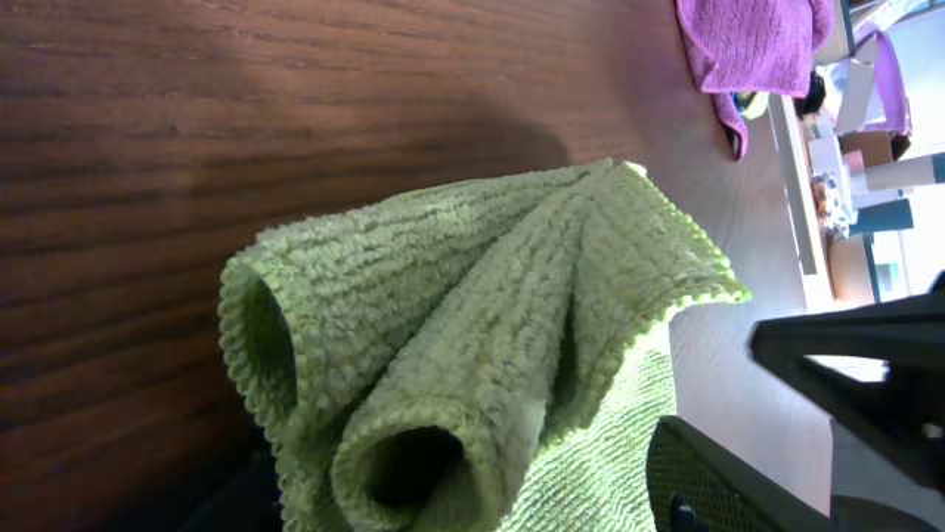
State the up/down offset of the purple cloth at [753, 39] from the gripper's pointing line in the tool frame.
69 mm up
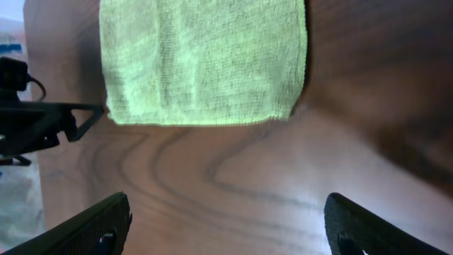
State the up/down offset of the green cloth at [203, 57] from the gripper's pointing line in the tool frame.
45 mm up
